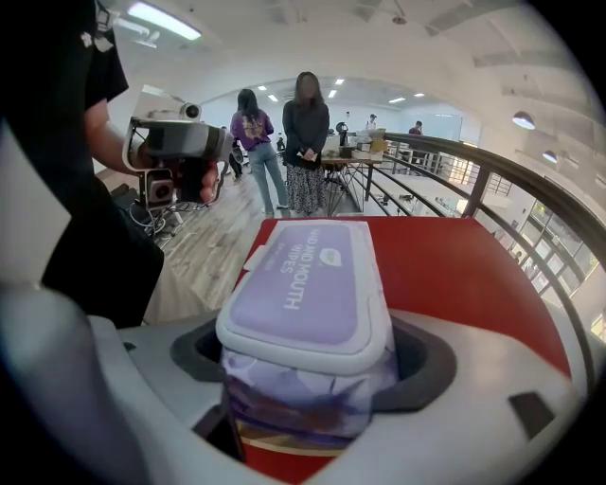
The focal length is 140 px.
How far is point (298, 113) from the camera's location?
3.469 ft

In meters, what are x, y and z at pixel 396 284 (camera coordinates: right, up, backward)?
(0.190, -0.100, -0.252)

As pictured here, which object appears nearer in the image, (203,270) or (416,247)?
(416,247)

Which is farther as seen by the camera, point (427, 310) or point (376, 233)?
point (376, 233)

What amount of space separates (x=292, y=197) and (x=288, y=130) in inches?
26.95

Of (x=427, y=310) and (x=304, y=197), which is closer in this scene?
(x=427, y=310)

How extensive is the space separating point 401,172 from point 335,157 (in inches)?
126.86

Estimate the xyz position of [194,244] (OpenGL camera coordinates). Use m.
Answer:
(-1.457, -0.125, -1.635)

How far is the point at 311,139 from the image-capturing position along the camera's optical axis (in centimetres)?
116.5

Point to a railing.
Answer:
(478, 189)

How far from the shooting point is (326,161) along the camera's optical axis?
1.338 meters

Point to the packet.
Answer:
(309, 284)

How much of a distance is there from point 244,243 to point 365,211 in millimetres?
1549

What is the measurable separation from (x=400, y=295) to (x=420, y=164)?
502.1cm

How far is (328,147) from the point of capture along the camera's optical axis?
146.3 cm

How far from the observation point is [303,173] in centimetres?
139.0

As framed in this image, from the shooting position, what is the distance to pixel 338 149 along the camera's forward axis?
1.448 m

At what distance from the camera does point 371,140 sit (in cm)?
114.2

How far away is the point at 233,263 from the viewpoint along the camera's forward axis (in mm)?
1347
